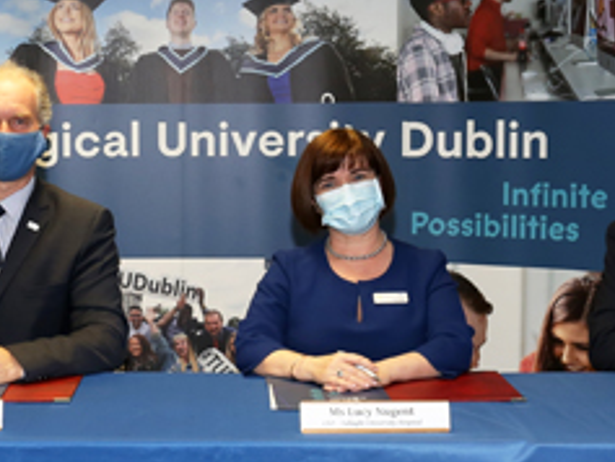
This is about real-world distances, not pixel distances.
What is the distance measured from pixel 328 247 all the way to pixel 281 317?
19 cm

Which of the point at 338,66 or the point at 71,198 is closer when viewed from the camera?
the point at 71,198

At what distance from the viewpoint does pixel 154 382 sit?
6.12 feet

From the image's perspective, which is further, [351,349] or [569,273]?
[569,273]

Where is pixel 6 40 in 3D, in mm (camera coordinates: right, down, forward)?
(-1022, -647, 3604)

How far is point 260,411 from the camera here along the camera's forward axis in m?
1.65

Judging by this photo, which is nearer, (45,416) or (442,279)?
(45,416)

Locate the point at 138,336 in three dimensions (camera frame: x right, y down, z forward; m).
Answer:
(-0.59, 0.37, 3.71)

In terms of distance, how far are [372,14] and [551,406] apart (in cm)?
226

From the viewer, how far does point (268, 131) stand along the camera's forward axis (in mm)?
3709

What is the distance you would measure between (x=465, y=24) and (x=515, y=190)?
58 centimetres

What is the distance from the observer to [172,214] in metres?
3.71

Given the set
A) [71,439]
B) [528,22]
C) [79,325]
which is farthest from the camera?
[528,22]

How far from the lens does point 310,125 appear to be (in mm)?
3710

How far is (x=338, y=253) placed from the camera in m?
2.32

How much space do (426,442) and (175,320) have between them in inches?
90.4

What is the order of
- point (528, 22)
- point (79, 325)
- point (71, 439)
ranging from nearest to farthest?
point (71, 439) → point (79, 325) → point (528, 22)

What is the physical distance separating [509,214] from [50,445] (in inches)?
98.5

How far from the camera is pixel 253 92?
3719 mm

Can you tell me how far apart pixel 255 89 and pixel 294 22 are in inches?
10.2

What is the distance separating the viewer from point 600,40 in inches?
142

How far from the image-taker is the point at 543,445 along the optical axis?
151cm

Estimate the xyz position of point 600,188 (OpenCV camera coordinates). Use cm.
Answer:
(95, -13, 363)
